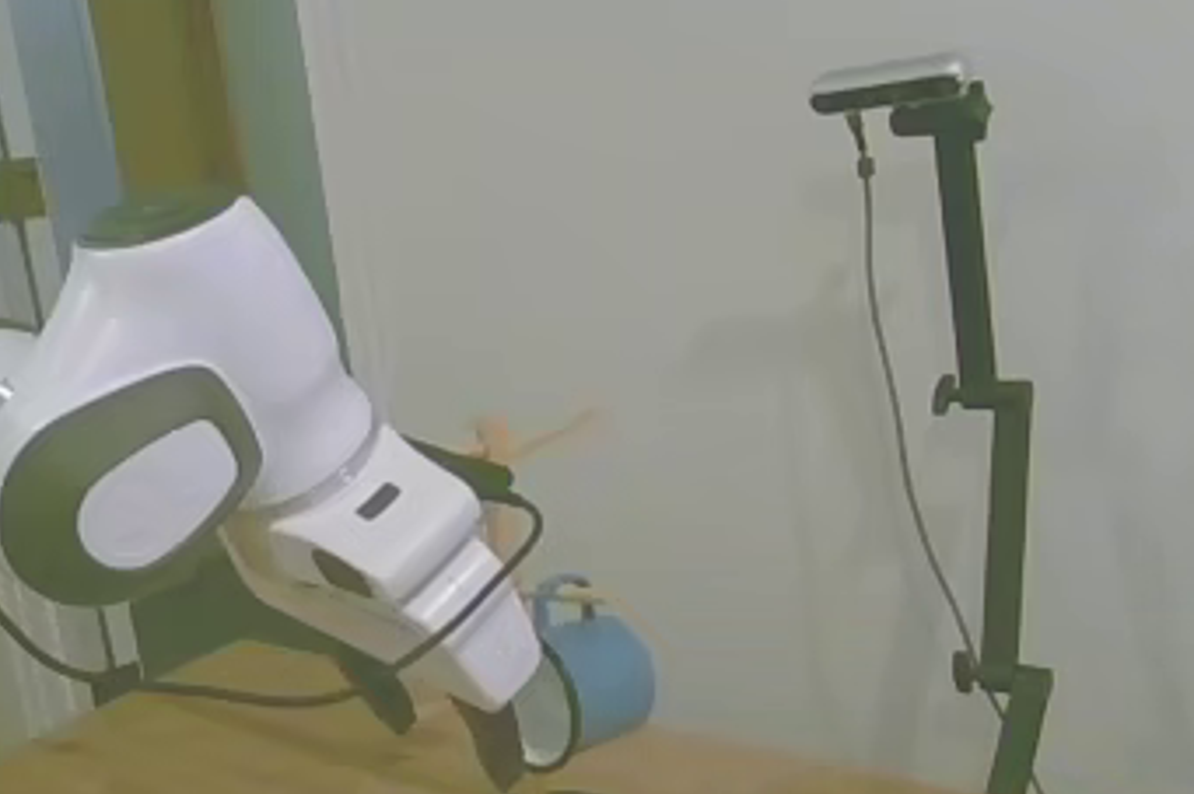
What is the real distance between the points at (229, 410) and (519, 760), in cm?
26.8
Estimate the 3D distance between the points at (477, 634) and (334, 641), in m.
0.163
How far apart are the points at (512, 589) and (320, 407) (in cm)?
11.7
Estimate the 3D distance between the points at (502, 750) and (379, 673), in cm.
9.3
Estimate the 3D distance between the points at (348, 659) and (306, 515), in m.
0.169
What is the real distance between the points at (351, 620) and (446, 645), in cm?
9.4
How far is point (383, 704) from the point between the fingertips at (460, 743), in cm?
4.8
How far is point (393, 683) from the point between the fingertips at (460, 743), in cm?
5.0
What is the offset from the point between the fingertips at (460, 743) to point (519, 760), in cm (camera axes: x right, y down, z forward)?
3.1, 0.2, -3.9
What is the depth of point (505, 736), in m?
0.696
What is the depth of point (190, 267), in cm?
53.7
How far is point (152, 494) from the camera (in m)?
0.534
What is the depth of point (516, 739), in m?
0.704
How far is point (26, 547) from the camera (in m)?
0.521
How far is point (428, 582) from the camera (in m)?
0.598
